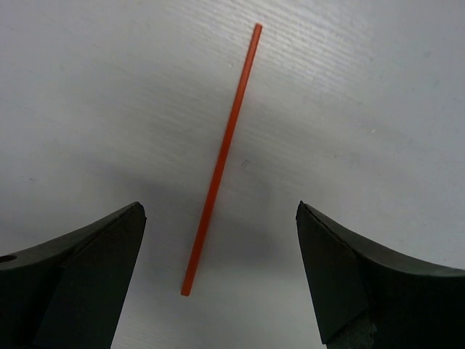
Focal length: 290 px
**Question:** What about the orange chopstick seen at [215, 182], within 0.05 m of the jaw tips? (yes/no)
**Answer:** yes

